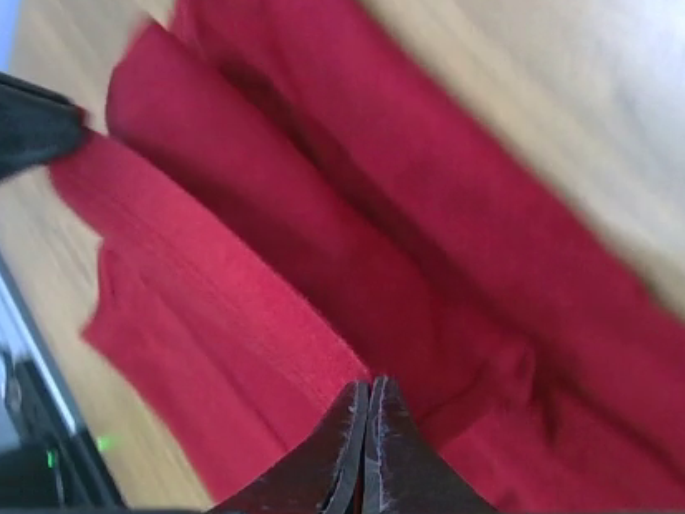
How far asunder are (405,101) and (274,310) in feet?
0.324

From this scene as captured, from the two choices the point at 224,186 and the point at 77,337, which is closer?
the point at 224,186

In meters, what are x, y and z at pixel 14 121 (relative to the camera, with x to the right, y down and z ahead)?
(-0.106, -0.043, 0.223)

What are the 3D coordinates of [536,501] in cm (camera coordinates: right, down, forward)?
(6.2, 7.8, 19.9)

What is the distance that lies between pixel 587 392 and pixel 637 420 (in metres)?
0.017

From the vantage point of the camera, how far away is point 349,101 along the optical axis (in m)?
0.254

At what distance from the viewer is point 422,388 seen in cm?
20.5

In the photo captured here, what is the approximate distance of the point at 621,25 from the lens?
0.183m

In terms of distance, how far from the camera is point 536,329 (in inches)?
7.98

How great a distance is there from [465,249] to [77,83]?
0.327 m

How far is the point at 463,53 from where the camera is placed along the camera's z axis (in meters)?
0.223

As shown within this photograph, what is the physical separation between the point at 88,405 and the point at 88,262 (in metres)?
0.107

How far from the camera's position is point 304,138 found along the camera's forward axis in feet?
0.874

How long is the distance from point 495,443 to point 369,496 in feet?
0.456

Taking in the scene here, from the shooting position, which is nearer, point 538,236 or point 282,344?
point 282,344

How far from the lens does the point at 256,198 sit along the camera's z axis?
0.235m

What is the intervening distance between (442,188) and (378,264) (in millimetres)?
34

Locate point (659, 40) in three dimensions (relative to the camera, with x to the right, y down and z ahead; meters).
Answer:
(0.086, -0.059, 0.176)

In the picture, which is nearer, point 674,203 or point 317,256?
point 674,203

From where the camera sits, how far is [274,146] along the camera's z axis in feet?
0.803

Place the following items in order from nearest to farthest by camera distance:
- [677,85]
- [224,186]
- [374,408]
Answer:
1. [374,408]
2. [677,85]
3. [224,186]

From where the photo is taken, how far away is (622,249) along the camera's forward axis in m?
0.187

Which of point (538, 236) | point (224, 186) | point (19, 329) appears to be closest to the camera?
point (538, 236)
